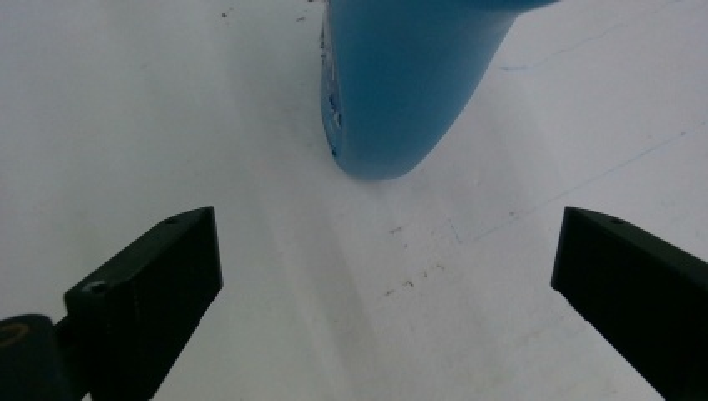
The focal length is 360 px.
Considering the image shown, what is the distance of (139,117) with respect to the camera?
18.7cm

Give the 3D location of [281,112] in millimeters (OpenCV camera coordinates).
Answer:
(-38, -46, 192)

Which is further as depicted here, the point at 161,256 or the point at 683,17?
the point at 683,17

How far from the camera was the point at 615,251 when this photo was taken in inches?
3.07

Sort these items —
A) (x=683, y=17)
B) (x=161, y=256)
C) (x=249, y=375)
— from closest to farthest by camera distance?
(x=161, y=256) → (x=249, y=375) → (x=683, y=17)

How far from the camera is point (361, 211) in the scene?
0.187m

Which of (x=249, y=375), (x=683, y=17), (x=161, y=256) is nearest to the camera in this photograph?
(x=161, y=256)

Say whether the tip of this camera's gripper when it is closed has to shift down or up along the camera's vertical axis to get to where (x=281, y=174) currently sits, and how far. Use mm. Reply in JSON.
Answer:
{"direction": "up", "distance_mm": 20}

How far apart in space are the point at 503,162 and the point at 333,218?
96mm

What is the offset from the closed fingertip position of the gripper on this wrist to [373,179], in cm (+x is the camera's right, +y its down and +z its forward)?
(0.1, -1.6, 6.5)

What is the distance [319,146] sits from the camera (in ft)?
0.623

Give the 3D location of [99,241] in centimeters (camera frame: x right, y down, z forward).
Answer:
(-12.6, 2.1, 17.8)

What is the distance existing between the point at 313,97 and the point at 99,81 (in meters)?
0.112

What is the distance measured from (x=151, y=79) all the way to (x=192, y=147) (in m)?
0.044

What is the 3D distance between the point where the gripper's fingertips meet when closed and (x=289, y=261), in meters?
0.083

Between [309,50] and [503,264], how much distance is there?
15.3cm

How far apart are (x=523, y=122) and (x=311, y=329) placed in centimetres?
15.6

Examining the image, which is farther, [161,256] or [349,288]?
[349,288]

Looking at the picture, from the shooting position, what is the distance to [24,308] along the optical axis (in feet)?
0.565

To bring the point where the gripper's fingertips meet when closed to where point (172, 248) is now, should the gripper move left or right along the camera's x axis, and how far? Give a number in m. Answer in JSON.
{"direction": "left", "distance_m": 0.047}

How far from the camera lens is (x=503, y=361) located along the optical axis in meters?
0.178

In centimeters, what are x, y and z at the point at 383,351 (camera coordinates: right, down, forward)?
(1.5, 7.4, 17.7)

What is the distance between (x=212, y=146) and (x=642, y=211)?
0.229 metres

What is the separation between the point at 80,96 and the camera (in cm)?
18.7

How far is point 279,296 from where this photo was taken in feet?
0.585

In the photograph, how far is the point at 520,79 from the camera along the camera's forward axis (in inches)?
7.92

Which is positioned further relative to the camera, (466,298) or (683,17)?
(683,17)
